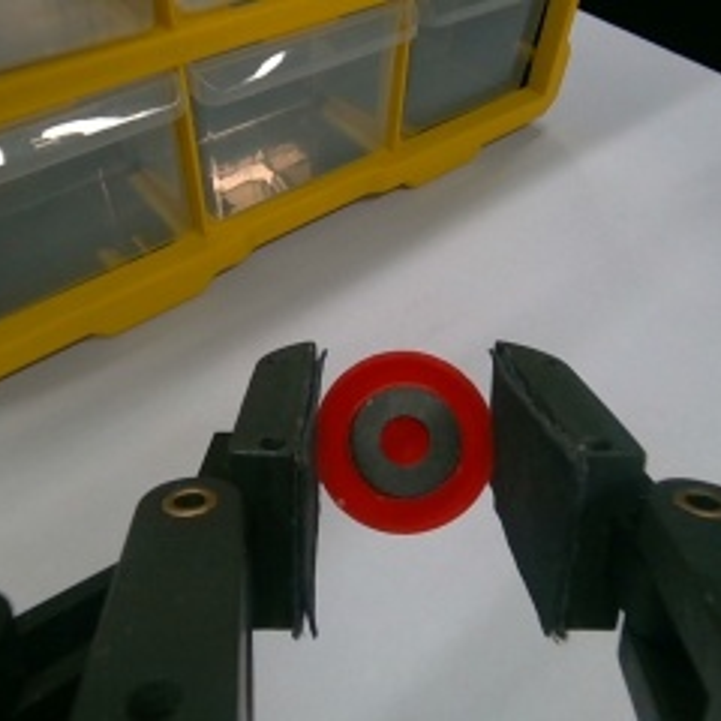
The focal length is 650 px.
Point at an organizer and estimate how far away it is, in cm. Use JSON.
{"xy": [16, 160], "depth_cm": 21.8}
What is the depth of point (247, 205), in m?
0.32
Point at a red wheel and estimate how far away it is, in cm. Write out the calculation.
Location: (404, 419)
Opposite edges: (404, 352), (404, 533)
Size in the image = 533 - 352 = 181 px
Physical size: about 2.5 cm
Depth = focal length * physical size / size in the image = 650 * 2.5 / 181 = 9.0 cm
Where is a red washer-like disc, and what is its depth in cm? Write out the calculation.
Location: (401, 368)
Opposite edges: (404, 352), (404, 533)
Size in the image = 533 - 352 = 181 px
Physical size: about 2.5 cm
Depth = focal length * physical size / size in the image = 650 * 2.5 / 181 = 9.0 cm
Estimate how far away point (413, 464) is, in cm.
9.1
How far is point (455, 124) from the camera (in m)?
0.38
